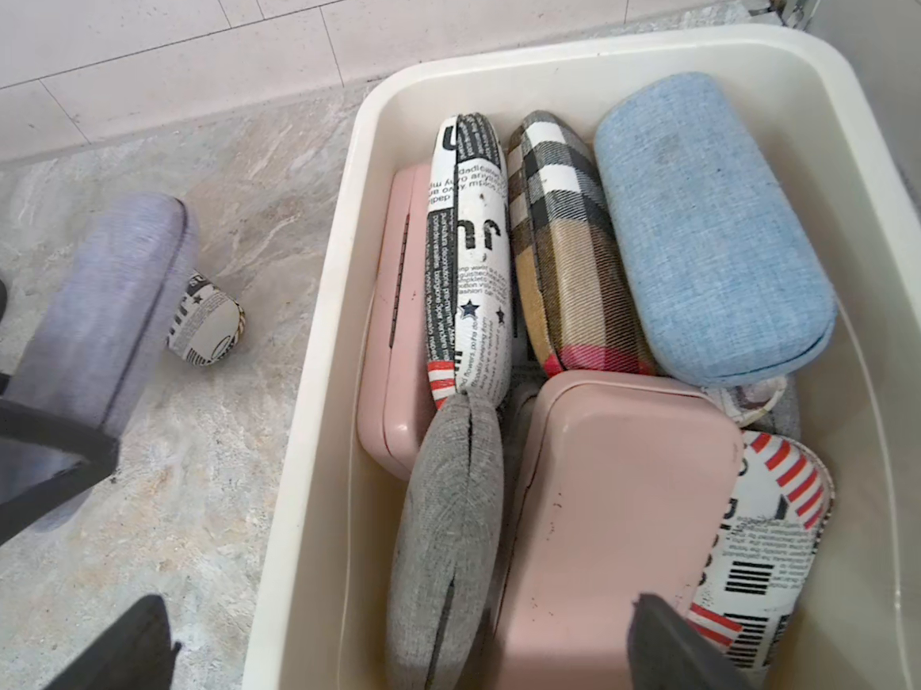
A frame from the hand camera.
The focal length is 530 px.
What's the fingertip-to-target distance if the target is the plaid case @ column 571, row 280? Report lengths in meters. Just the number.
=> 0.166
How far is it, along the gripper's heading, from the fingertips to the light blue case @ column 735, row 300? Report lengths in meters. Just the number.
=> 0.113
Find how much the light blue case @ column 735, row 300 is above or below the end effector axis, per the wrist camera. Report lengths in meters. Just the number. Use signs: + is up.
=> 0.006
